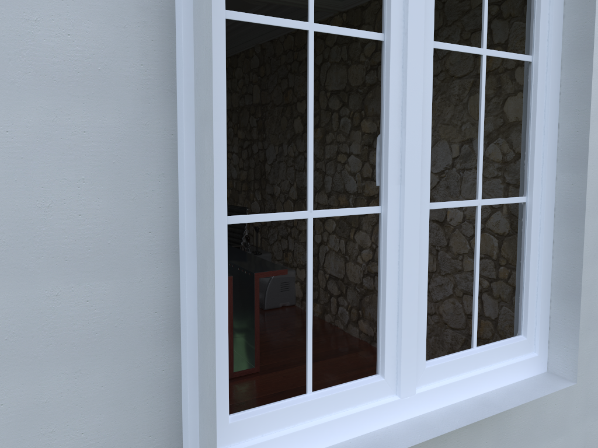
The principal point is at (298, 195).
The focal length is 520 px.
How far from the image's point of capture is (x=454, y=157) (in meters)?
3.42

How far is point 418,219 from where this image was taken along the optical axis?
5.62 feet

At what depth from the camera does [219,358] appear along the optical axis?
1401 mm

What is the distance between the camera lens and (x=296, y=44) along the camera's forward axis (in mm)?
5098

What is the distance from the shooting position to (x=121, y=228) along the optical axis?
1.36 m

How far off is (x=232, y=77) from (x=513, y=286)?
14.7 ft

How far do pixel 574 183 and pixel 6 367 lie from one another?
1.99m

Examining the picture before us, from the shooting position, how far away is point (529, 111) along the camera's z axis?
6.63ft

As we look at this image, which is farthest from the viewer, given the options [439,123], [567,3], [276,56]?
[276,56]

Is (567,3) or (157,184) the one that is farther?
(567,3)

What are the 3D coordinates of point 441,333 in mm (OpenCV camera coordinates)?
(984, 961, 3577)

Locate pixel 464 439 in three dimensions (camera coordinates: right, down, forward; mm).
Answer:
(678, 1002, 2117)

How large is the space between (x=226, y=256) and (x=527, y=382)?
4.58ft

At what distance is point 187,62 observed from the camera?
1.28 m

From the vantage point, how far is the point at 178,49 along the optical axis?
1.30m

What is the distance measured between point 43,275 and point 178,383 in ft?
1.60

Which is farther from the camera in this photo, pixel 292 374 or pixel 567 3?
pixel 292 374

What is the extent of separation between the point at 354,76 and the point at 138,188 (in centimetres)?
322

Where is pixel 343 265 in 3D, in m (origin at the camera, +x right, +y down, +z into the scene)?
(0.39, 0.62, 4.57)

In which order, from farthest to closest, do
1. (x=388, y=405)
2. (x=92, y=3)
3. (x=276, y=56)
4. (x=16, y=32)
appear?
(x=276, y=56) > (x=388, y=405) > (x=92, y=3) > (x=16, y=32)

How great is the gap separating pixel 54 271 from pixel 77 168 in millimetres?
262

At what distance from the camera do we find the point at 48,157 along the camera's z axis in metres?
1.26

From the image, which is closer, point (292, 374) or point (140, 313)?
point (140, 313)
